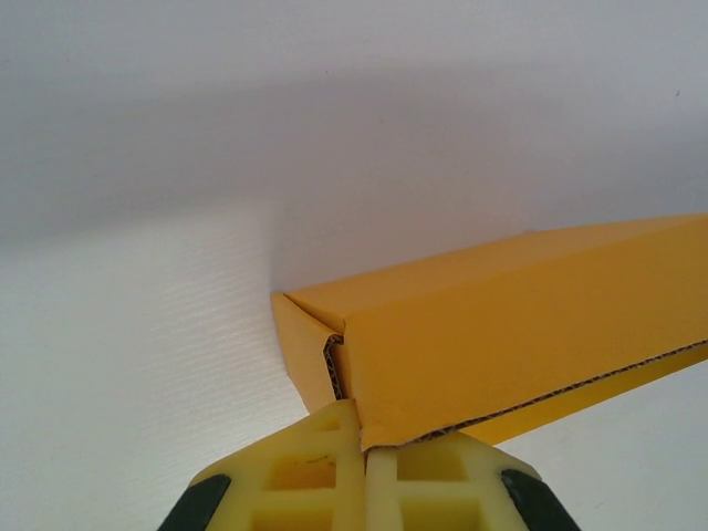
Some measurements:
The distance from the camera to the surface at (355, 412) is 0.083 m.
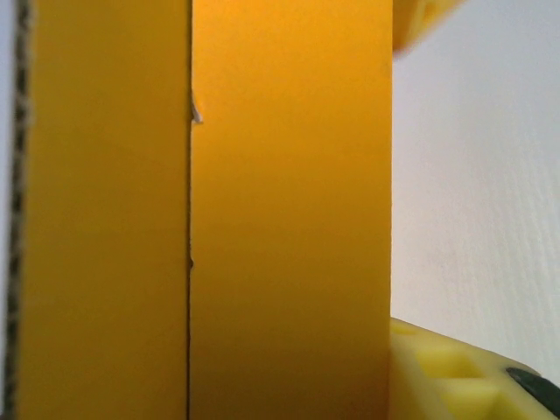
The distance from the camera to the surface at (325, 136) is 0.068 m.
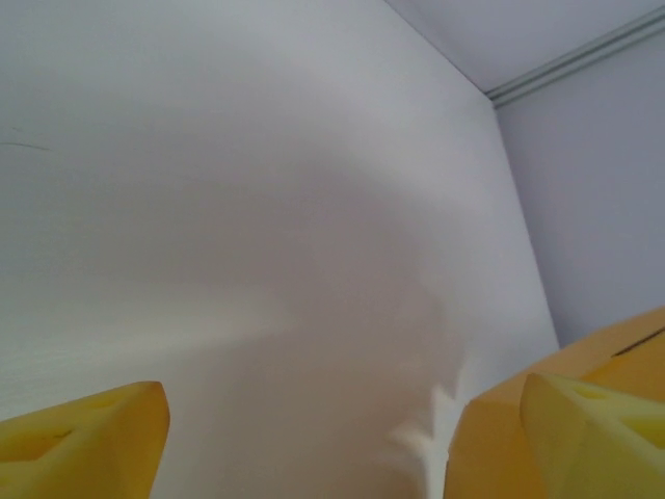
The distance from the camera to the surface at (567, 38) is 0.690 m.
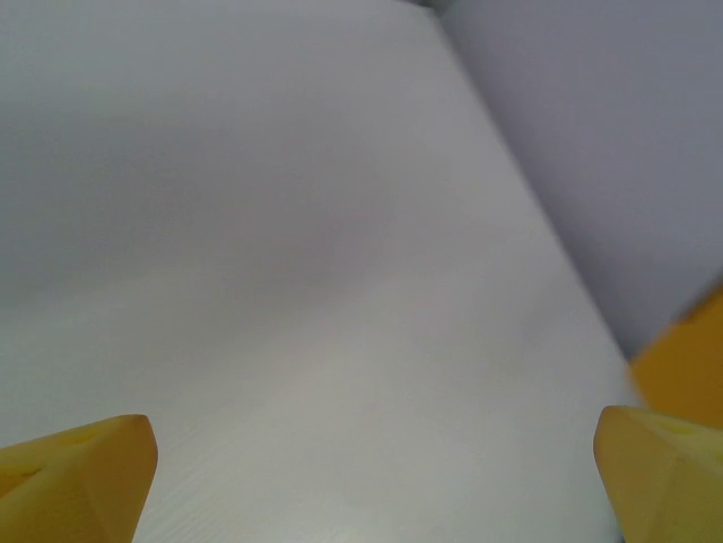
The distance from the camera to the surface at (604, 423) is 0.089 m.
